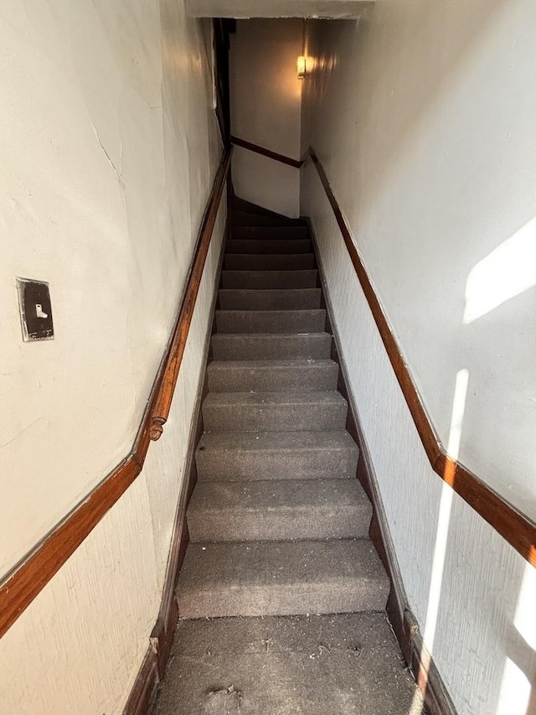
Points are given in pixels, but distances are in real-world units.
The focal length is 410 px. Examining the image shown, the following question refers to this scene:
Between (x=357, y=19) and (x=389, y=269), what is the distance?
1405mm

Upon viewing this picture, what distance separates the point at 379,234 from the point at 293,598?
148 cm

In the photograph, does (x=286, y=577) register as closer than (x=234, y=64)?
Yes

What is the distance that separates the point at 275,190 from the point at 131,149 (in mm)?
3448

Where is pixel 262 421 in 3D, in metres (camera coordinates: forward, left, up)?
(2.13, 0.03, -0.33)

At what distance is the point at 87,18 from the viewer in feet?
2.91

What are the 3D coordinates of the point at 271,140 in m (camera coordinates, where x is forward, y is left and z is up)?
(4.21, -0.04, 2.25)

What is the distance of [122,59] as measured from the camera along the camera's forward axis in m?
1.08

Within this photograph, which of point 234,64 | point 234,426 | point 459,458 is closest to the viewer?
point 459,458

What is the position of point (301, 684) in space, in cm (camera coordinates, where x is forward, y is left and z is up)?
(130, -11, -105)

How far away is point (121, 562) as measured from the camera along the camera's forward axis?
1065mm

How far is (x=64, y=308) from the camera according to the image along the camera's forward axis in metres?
0.79

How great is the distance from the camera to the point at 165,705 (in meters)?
1.24

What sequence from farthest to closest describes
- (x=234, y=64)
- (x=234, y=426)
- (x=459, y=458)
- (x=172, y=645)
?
(x=234, y=64), (x=234, y=426), (x=172, y=645), (x=459, y=458)

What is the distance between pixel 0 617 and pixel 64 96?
2.97ft

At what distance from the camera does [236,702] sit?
49.4 inches

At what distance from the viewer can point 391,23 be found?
156cm

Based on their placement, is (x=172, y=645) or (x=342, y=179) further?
(x=342, y=179)

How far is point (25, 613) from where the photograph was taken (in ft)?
2.25

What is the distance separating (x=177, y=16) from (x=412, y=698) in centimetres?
265

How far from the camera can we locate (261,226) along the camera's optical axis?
3.83 metres

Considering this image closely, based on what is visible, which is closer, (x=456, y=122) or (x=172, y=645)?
(x=456, y=122)

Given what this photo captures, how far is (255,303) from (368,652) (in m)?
2.05
